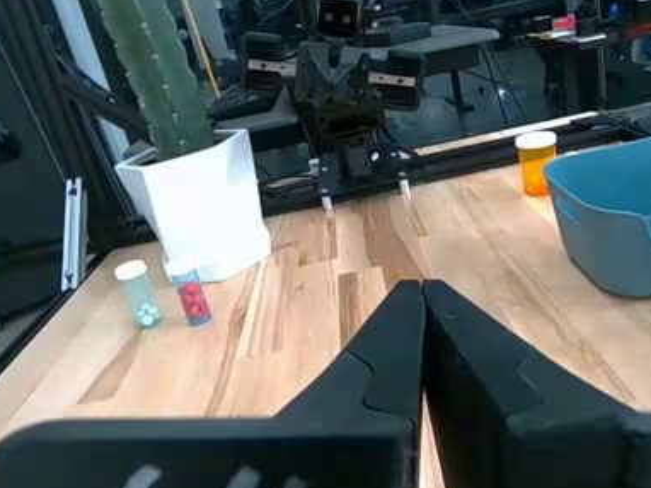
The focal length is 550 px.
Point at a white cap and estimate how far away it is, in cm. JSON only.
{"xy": [133, 267], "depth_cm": 52.1}
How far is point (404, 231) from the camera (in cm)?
62.1
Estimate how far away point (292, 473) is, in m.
0.035
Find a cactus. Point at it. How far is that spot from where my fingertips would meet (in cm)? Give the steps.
Where the fingertips would meet: at (427, 300), depth: about 10.9 cm
Cactus: at (137, 19), depth: about 54.8 cm
Ahead = object depth - fingertip depth = 54.8 - 10.9 = 43.9 cm
Right of the fingertips: about -24.7 cm
Down from the fingertips: about -20.5 cm
Distance = sqrt(ahead^2 + right^2 + down^2) = sqrt(43.9^2 + (-24.7)^2 + (-20.5)^2) = 54.4 cm
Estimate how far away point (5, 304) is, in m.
2.636
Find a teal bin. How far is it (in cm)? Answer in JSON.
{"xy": [638, 190], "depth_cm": 51.1}
